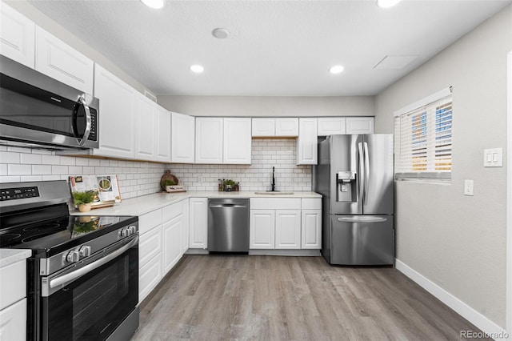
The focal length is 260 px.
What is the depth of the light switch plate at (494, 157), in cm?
191.8
